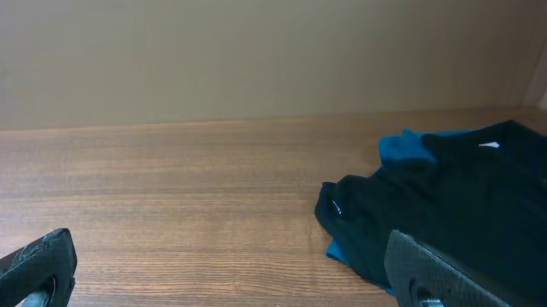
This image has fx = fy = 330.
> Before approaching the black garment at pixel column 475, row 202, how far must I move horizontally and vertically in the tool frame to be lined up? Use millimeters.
right by 253, down by 146
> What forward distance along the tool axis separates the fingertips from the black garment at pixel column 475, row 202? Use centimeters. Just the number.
21.0
